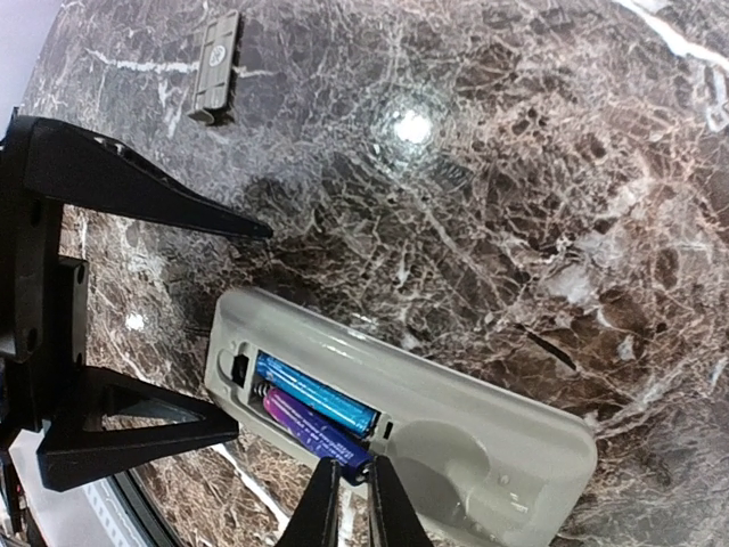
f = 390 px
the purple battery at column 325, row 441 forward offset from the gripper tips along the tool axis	0.5 in.
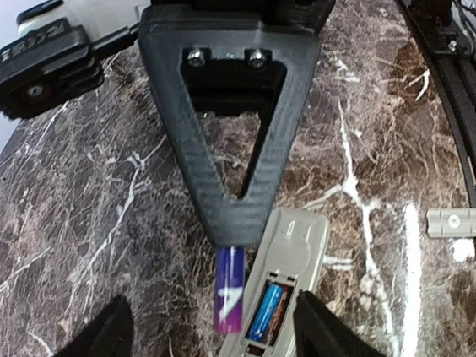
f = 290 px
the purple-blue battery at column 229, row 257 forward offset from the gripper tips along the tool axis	0.3 in.
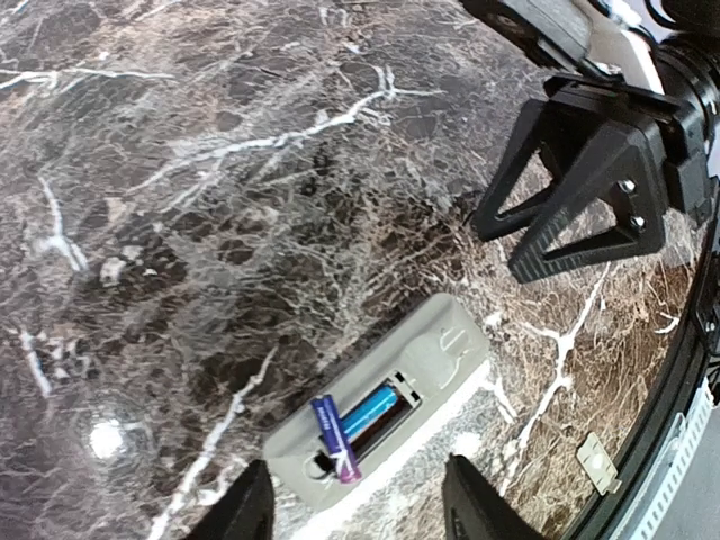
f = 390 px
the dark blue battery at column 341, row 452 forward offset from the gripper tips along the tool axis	2.0 in.
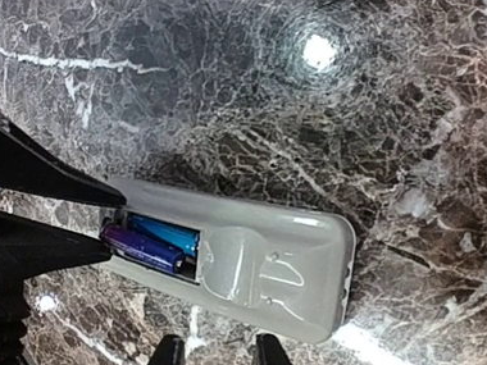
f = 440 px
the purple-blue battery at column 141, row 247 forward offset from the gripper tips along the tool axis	3.3 in.
